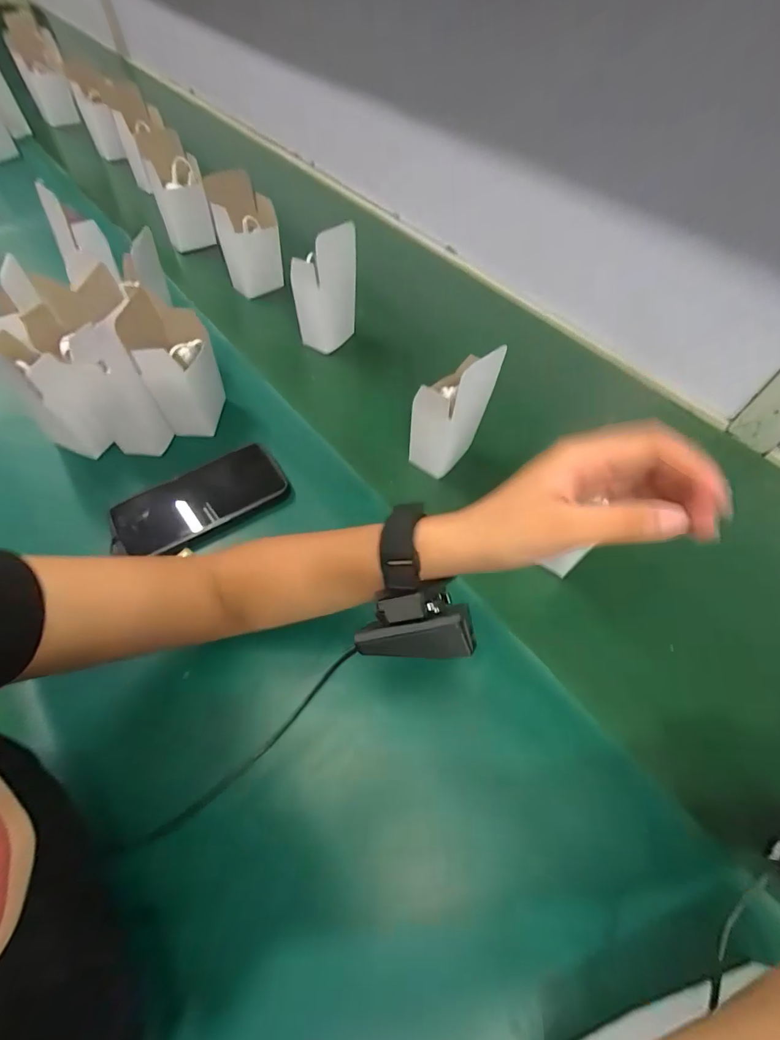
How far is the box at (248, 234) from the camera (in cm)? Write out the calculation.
Edges: (231, 169), (264, 295)
Real size: about 19.0 cm
Size in the image = sqrt((264 - 231)^2 + (295 - 169)^2) = 130 px
Focal length: about 440 px
Depth = focal length * real size / size in the image = 440 * 19.0 / 130 = 64.3 cm
